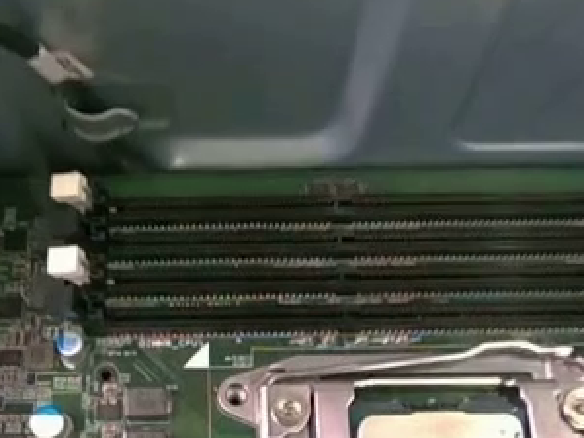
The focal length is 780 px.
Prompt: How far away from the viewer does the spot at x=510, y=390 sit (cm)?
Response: 18.9 centimetres.

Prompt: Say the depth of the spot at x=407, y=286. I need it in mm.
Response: 201 millimetres.

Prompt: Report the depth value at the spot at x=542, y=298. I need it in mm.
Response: 203 millimetres.

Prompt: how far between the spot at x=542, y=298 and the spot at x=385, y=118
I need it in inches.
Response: 2.4 inches.

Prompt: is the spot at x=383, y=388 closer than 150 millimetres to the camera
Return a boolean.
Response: False

